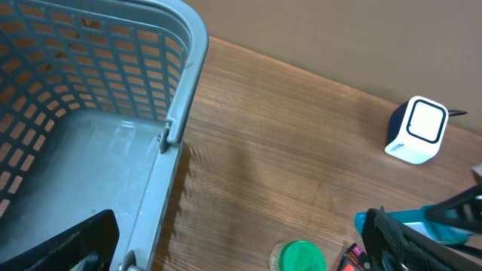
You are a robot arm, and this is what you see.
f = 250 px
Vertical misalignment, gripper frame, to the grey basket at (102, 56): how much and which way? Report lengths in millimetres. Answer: Roughly 23 mm up.
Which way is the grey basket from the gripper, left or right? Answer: From what I can see, left.
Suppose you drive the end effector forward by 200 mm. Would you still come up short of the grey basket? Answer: Yes
